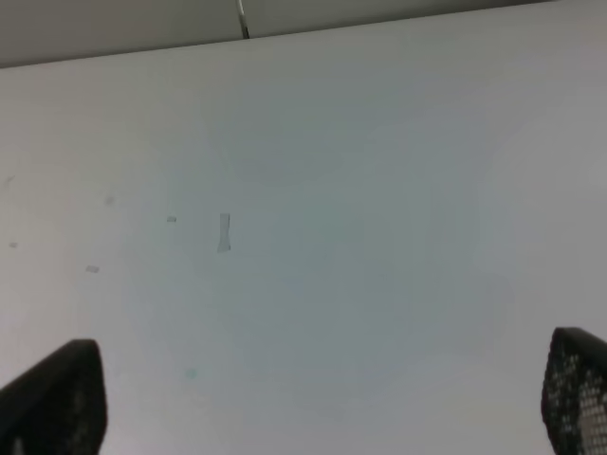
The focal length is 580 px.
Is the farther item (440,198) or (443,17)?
(443,17)

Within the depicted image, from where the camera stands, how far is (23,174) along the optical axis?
1.779 feet

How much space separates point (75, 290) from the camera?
45.5 centimetres

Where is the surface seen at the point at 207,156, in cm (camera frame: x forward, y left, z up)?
(53.6, 9.1, 6.6)

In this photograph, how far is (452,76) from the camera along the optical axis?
22.61 inches

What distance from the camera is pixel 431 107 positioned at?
1.803ft

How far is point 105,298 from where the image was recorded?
0.448 meters

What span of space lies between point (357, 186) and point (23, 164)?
31.7 cm

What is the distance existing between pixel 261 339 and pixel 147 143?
9.62 inches

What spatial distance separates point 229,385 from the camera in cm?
39.5

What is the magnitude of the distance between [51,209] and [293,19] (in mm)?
323

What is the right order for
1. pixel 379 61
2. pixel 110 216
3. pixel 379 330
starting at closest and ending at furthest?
pixel 379 330 < pixel 110 216 < pixel 379 61

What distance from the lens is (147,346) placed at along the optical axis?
41.9cm

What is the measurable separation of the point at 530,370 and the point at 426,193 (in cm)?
16.5

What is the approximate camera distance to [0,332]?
0.438 meters

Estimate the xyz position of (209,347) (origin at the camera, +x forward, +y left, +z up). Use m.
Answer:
(0.414, 0.069, -0.085)

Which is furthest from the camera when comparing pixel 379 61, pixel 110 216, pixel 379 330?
pixel 379 61

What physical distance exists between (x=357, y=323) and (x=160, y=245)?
6.91 inches

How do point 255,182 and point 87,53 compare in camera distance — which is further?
point 87,53

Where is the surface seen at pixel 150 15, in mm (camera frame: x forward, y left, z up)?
(618, 165, 225)

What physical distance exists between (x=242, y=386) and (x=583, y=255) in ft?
0.875

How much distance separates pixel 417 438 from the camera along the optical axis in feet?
1.187

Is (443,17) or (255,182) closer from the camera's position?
(255,182)
